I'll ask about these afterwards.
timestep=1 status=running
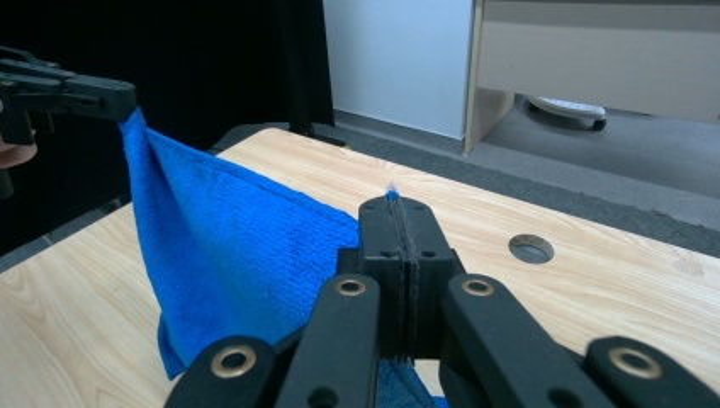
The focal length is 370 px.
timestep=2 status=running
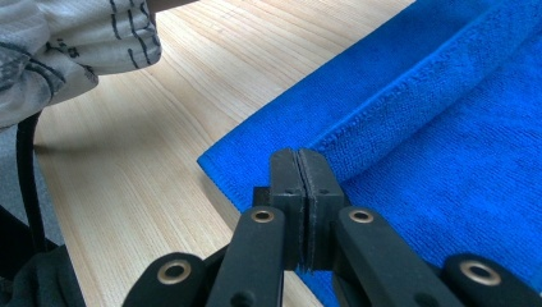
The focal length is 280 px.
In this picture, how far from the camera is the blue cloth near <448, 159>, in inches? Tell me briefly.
It's roughly 6.3 inches from the lens.
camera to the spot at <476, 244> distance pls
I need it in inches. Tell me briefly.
4.7 inches, roughly.
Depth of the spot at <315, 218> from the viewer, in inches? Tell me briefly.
3.0 inches.
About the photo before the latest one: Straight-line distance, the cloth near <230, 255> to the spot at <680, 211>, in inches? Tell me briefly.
I'd say 63.6 inches.
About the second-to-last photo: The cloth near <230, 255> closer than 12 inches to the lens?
yes
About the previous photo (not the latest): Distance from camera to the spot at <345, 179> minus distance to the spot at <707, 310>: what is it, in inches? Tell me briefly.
Roughly 9.2 inches farther from the camera.
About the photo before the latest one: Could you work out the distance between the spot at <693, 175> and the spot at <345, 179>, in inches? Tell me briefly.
The distance is about 61.7 inches.
